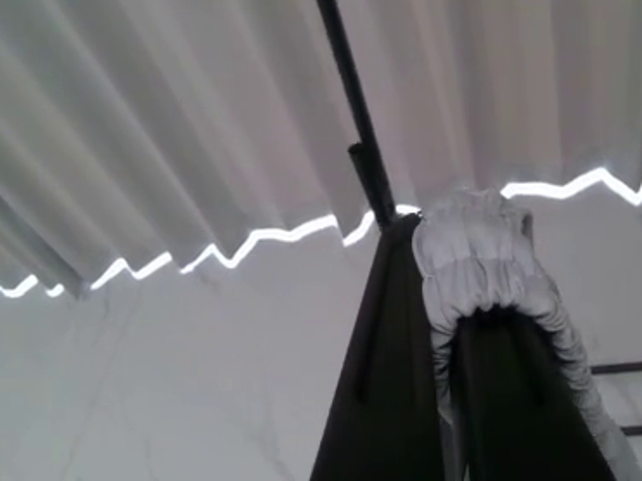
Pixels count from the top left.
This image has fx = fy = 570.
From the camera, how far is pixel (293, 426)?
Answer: 1.32 m
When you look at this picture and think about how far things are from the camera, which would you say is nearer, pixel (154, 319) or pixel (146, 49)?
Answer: pixel (146, 49)
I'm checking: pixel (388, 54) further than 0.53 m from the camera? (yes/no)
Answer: yes
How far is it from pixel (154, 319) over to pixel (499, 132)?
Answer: 1.12 m
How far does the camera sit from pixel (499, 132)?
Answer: 1.44 m
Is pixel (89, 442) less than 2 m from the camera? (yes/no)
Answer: yes
